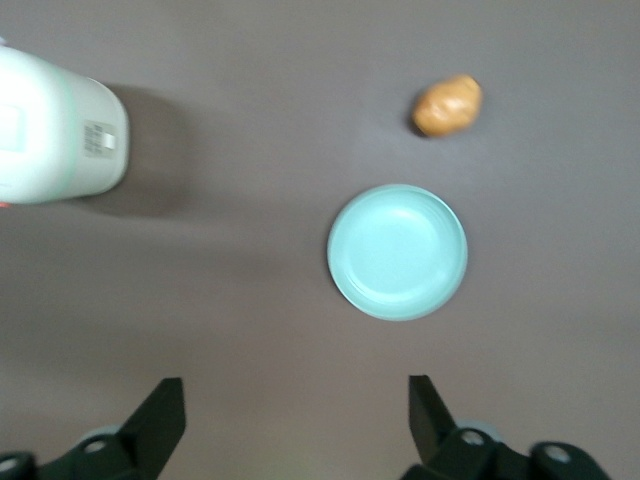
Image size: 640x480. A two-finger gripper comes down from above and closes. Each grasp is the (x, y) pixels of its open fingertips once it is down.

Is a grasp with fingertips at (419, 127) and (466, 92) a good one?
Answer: No

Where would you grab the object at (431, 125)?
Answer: [[433, 79], [456, 138]]

